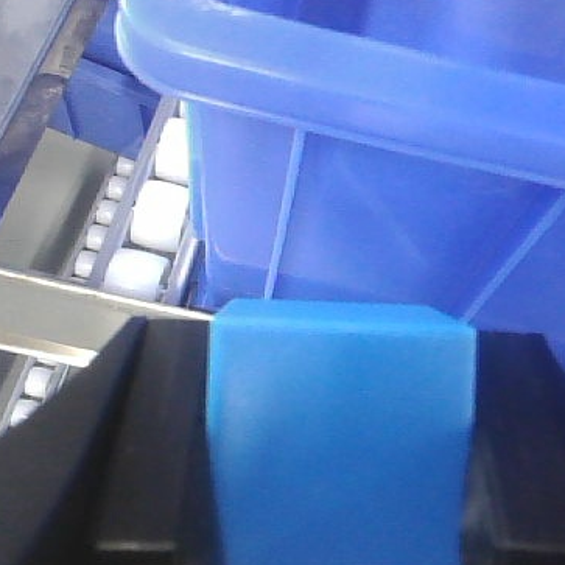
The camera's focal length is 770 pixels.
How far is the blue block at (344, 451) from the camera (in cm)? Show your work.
True span ≈ 3.2 cm
Edge pixels: (210, 445), (466, 457)
Span in the image = √((466 − 210)² + (457 − 445)²) = 256 px
Distance from the camera = focal length × true span ÷ span in the image = 770 × 3.2 ÷ 256 = 9.6 cm
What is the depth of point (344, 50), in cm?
16.7
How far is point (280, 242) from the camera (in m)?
0.24
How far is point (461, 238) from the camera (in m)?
0.23
